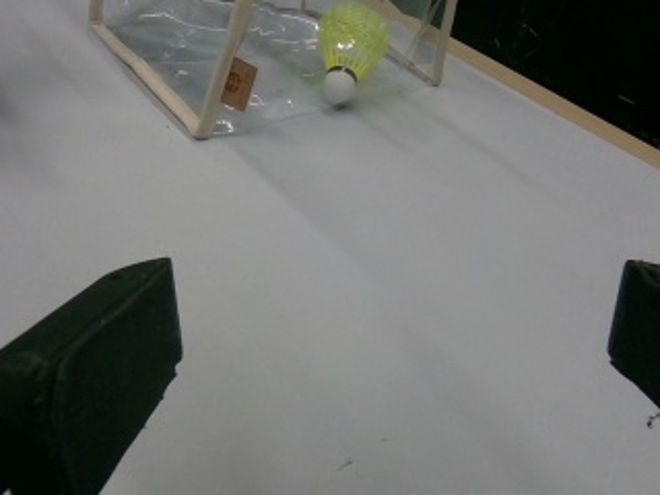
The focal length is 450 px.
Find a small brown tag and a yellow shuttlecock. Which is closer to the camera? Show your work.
Small brown tag: at (242, 71), depth ≈ 29.7 cm
Yellow shuttlecock: at (351, 25), depth ≈ 38.3 cm
Comparison: 29.7 < 38.3
Answer: small brown tag
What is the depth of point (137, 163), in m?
0.28
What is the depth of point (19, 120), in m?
0.29
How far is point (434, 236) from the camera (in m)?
0.28
